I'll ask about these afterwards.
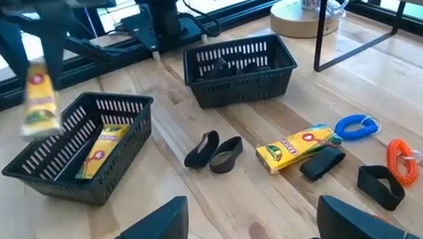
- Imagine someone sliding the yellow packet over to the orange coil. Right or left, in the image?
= right
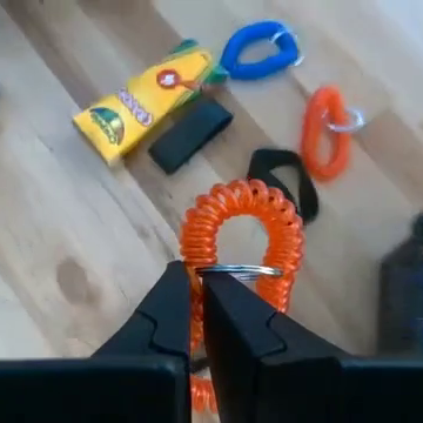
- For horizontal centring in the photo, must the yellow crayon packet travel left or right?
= right
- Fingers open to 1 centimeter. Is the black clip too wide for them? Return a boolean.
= true
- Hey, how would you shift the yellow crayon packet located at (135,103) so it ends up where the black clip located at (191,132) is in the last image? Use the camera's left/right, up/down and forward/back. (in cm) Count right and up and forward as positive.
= +3.3, -1.7, +0.0
